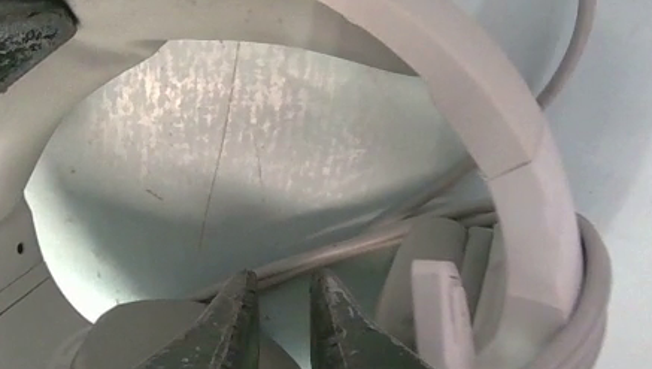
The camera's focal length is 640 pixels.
whats closer to the camera point <564, 290> or point <49, 102>
Answer in a sentence.
Answer: I'd say point <564, 290>.
whats closer to the camera point <35, 97> or point <409, 36>
Answer in a sentence.
Answer: I'd say point <409, 36>.
whats closer to the camera point <196, 344> or point <440, 274>
Answer in a sentence.
Answer: I'd say point <196, 344>.
Tell me how far into the scene point <164, 236> sits, measured from the camera. Tell me briefly.
Answer: About 0.226 meters.
Distance from point <35, 97> to point <164, 236>? Answer in a sentence.
Answer: It comes to 0.077 meters.
